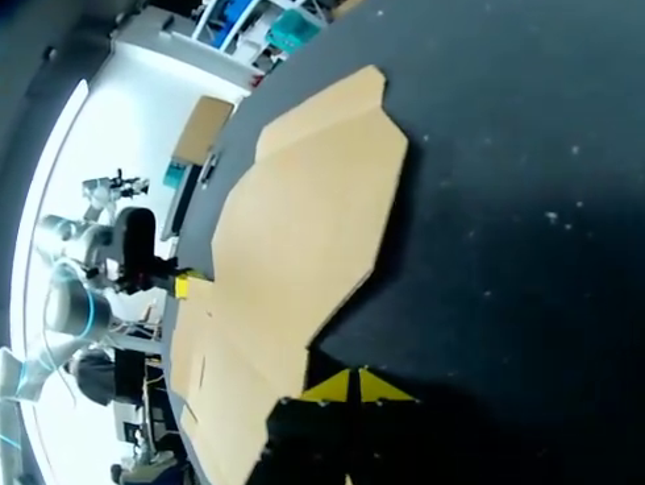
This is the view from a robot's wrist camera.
### Estimate, in the real 3D scene, the distance from point x=375, y=200 to point x=312, y=137. A rough figure will do.
distance from point x=375, y=200 to point x=312, y=137 is roughly 108 mm

### Estimate, in the real 3D scene, the distance from point x=583, y=278 to point x=209, y=298. A rough figure will do.
distance from point x=583, y=278 to point x=209, y=298 is roughly 317 mm

### Estimate, in the real 3D scene, the distance from point x=175, y=96 to point x=191, y=132. A rough figure will do.
distance from point x=175, y=96 to point x=191, y=132 is roughly 2296 mm

### Could you estimate how far point x=312, y=137 is from the camera? A rough figure will do.
From the lens, point x=312, y=137 is about 203 mm away.

